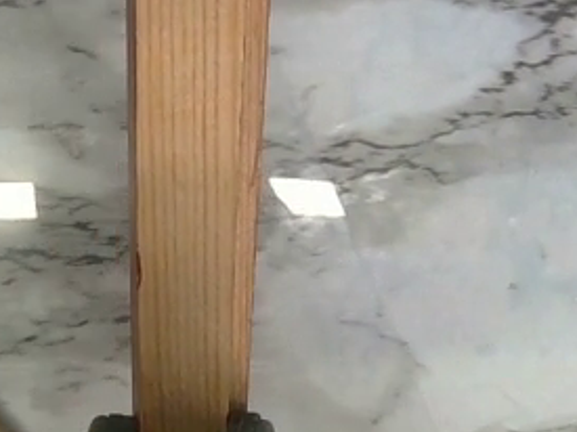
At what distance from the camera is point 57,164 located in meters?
0.153

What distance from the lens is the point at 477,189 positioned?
17.1 centimetres

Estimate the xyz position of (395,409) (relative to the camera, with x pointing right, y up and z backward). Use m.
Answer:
(0.024, -0.044, -0.186)

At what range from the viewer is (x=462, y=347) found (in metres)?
0.183

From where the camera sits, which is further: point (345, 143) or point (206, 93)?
point (345, 143)

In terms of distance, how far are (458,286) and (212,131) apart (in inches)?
3.17

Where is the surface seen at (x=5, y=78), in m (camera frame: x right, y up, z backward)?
(-0.050, 0.024, -0.147)

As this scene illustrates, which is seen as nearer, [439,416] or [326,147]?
[326,147]

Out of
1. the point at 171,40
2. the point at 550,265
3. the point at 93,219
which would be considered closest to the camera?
the point at 171,40

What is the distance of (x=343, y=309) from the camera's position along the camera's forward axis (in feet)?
0.572

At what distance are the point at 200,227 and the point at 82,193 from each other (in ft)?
0.147

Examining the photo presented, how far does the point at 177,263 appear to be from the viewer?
121mm

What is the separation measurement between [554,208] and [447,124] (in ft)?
0.101

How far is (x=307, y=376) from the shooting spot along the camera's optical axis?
0.179 meters

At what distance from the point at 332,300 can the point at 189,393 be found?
55 mm

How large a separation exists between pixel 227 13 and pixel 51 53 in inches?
1.82

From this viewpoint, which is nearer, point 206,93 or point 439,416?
point 206,93

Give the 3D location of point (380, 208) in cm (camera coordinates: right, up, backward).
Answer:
(1.8, 0.1, -16.8)

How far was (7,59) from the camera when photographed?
146mm

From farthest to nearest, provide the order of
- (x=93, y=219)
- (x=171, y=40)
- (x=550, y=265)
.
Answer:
(x=550, y=265) > (x=93, y=219) > (x=171, y=40)

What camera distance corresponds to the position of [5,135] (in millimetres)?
150

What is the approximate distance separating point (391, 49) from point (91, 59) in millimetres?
54

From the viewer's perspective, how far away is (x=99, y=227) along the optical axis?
15.9 centimetres
